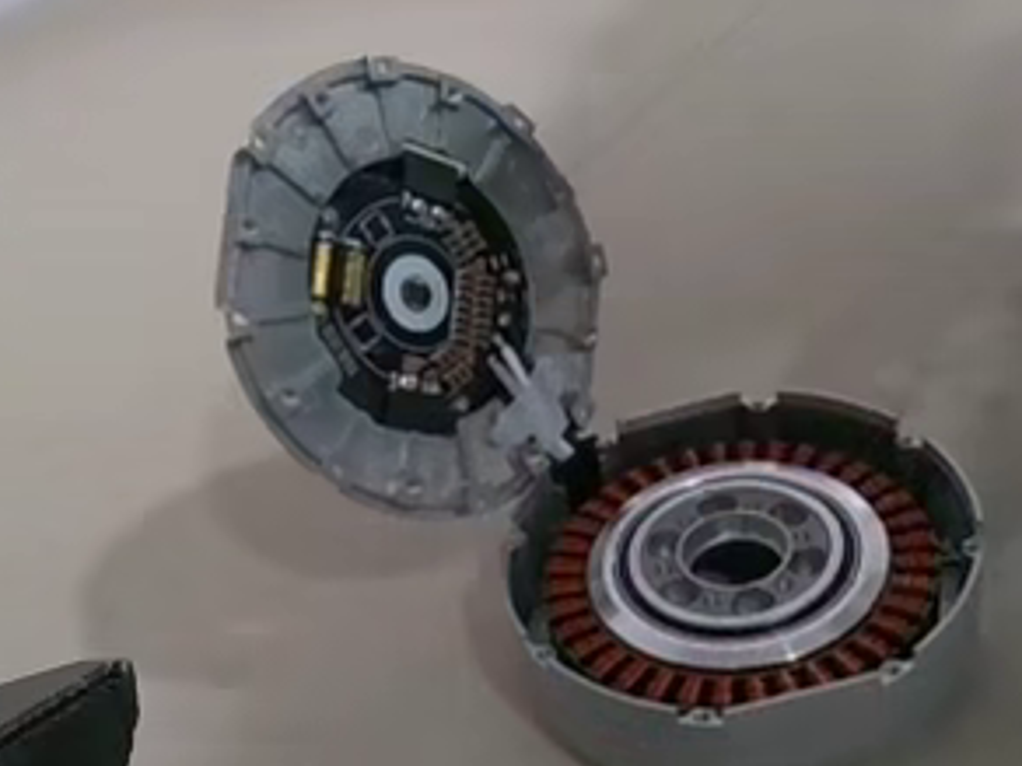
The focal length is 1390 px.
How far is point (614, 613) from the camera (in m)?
0.264
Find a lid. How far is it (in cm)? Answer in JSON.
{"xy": [414, 264], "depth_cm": 26.3}
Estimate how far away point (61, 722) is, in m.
0.089
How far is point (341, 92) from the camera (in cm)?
24.9
